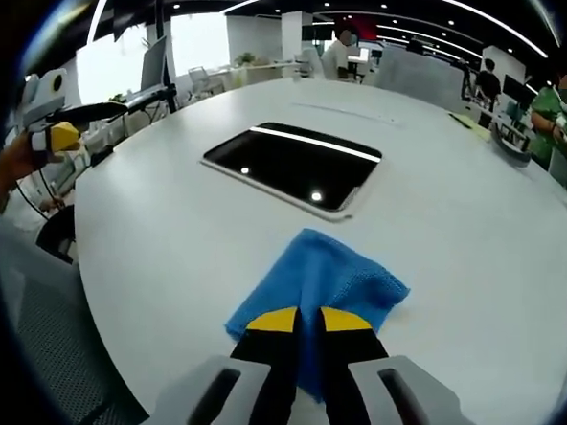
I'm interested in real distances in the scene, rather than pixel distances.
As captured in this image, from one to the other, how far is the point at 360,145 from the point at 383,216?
0.469 ft

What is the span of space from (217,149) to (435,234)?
31.2 centimetres

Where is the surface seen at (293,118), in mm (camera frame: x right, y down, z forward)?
(19, -200, 396)

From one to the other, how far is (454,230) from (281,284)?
18.7 cm

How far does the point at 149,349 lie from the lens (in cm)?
10.0

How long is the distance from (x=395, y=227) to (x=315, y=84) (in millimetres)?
833

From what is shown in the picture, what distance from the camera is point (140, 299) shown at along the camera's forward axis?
13.0 cm

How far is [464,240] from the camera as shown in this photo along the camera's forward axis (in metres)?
0.15

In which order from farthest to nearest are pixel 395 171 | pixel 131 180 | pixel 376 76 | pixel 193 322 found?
pixel 376 76 > pixel 131 180 > pixel 395 171 > pixel 193 322

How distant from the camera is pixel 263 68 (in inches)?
125.45

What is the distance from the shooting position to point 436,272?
129 millimetres

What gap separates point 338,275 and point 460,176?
0.938 ft

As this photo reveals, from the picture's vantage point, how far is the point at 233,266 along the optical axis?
6.05 inches

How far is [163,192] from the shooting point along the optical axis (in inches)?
9.33

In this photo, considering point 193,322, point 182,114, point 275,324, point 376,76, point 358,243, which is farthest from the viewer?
point 376,76

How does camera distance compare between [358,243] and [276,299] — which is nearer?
[276,299]

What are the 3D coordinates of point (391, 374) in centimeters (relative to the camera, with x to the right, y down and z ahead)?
(3.5, 5.5, 4.4)

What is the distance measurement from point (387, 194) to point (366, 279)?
12.8 centimetres

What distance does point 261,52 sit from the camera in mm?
4429

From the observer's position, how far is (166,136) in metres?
0.41

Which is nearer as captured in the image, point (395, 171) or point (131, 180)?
point (395, 171)

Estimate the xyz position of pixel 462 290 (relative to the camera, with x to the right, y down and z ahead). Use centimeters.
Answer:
(15.0, 6.6, 11.1)
